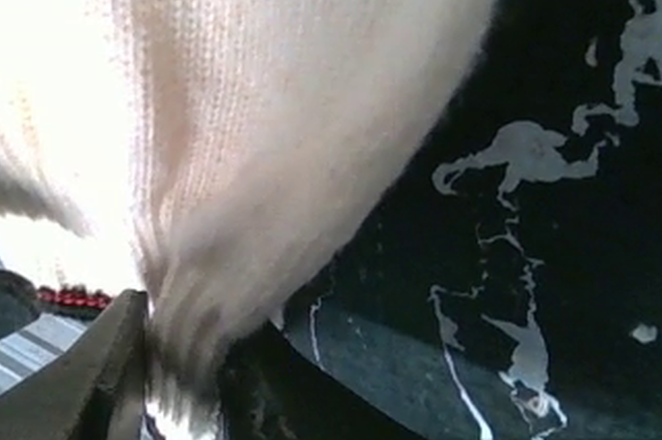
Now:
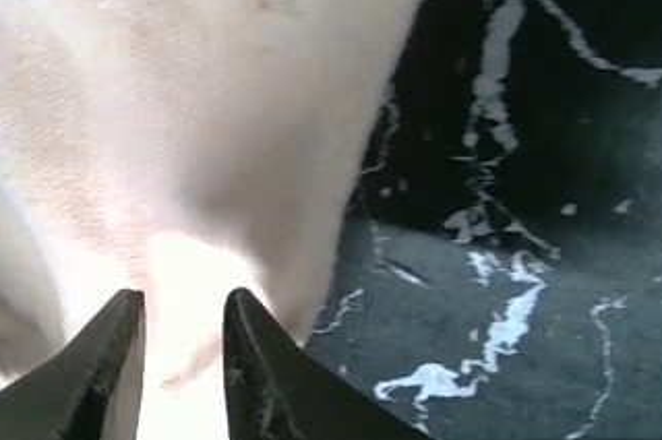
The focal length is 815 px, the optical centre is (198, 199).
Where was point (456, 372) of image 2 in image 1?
[562, 134]
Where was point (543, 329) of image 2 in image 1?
out of view
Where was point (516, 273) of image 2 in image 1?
out of view
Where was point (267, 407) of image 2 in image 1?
on the gripper
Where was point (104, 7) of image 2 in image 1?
out of view
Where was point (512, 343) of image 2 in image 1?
out of view
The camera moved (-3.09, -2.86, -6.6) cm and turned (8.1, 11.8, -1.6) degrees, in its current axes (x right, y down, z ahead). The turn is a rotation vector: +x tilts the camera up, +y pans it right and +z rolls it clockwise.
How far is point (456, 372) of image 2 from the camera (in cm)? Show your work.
In image 1: (562, 134)
Lens distortion: small
With the camera's turn undone = (562, 134) rotated by (-8.1, -11.8, 1.6) degrees = (375, 258)
Disparity in y = 258 - 372 = -114 px
Pixels from centre = 258 - 199 = 59 px
Depth = (focal length * move down - pixels from centre * move ahead) / disparity = (815 * (-2.86) - 59 * (-6.6)) / (-114) = (-2330.9 - (-389.4)) / (-114) = -1941.5 / (-114) = 17.0 cm
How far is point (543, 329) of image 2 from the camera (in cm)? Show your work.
In image 1: out of view, so can't triangulate
Depth by eye: about 15.1 cm
